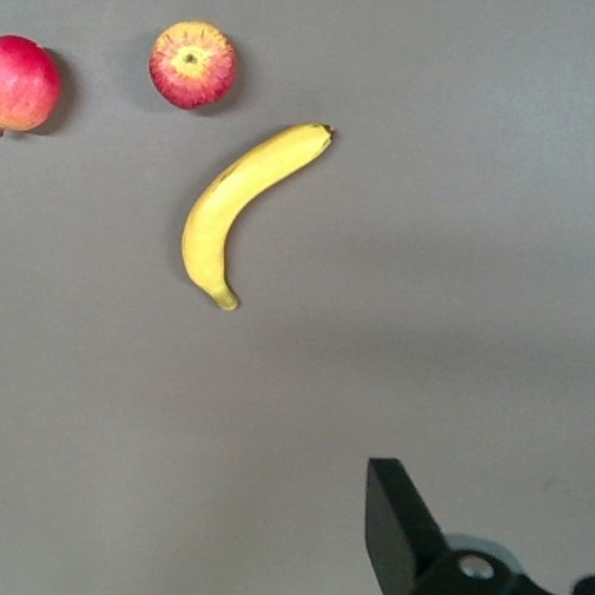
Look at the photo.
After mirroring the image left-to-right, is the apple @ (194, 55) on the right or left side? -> right
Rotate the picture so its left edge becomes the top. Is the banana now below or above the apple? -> below
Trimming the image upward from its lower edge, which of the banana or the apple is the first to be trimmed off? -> the banana
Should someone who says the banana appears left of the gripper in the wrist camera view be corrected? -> yes
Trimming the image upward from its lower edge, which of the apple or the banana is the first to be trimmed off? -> the banana
